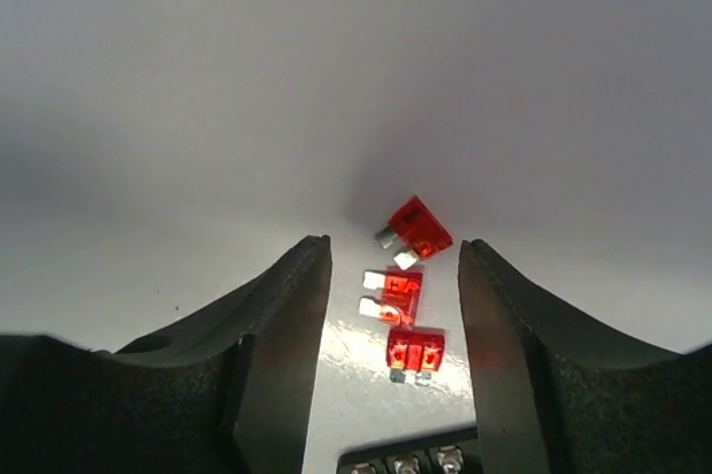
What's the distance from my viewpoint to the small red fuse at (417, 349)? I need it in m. I'd say 0.17 m.
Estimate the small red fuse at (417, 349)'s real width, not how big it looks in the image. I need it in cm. Maybe 2 cm.
